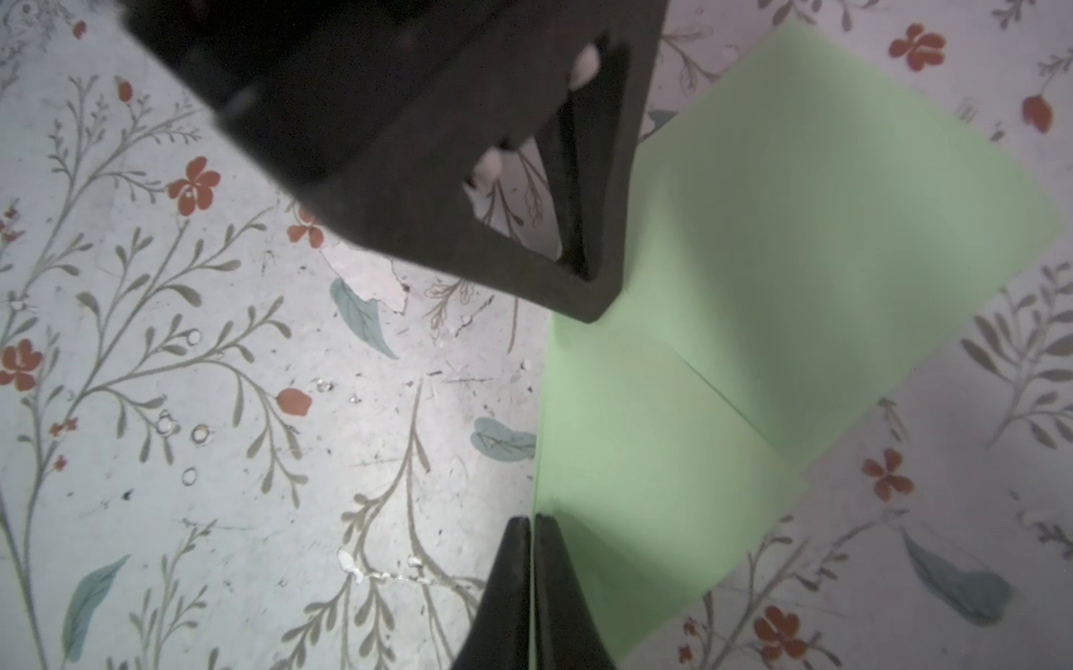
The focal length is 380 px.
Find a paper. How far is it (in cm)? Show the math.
Position in the image: (832, 219)
Endpoints: (537, 511), (931, 105)
Size in the image = √((931 - 537)² + (511 - 105)²) = 566 px
Actual size ≈ 16.8 cm
Depth = focal length × actual size / size in the image = 380 × 16.8 / 566 = 11.3 cm
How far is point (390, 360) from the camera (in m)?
0.116
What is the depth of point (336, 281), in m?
0.121
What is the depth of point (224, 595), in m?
0.107
